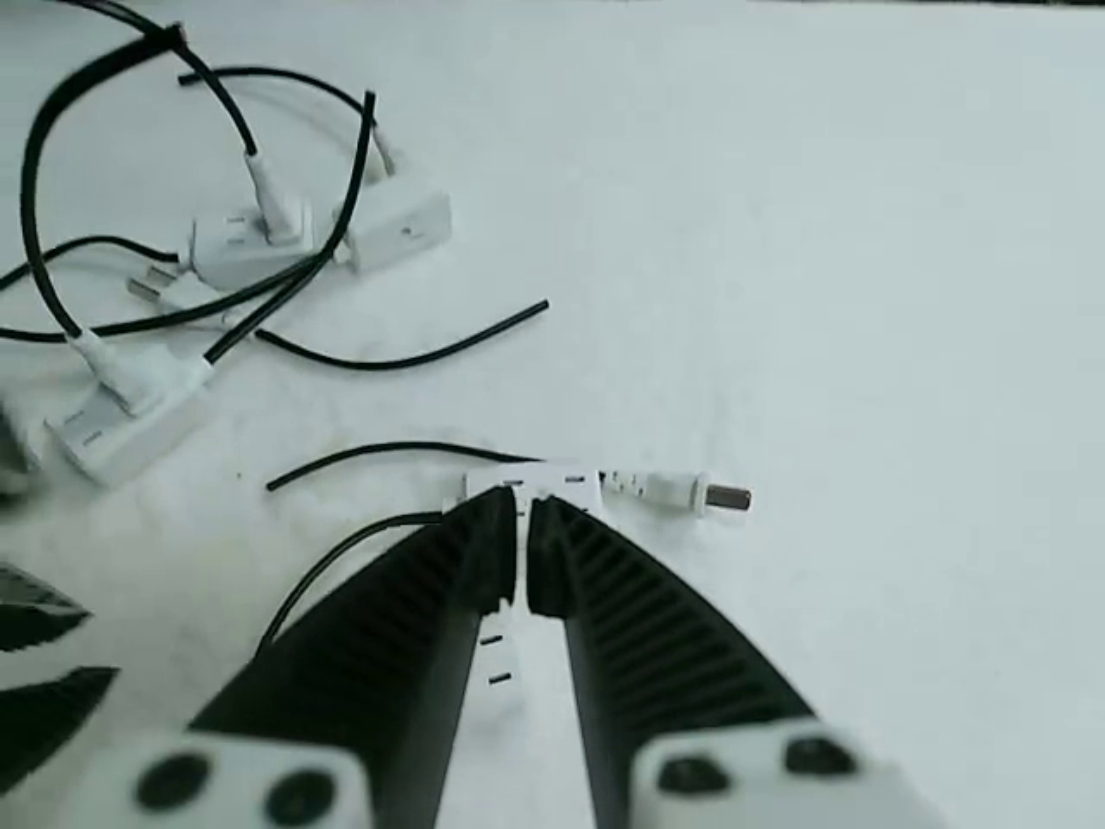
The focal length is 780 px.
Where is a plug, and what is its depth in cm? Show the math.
Pixel: (693, 493)
Edges: (622, 492), (749, 496)
Apparent size = √((749 − 622)² + (496 − 492)²) = 127 px
Actual size ≈ 4.7 cm
Distance = focal length × actual size / apparent size = 780 × 4.7 / 127 = 28.9 cm
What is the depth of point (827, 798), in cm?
7.1
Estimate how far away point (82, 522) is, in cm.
27.4
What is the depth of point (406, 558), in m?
0.116
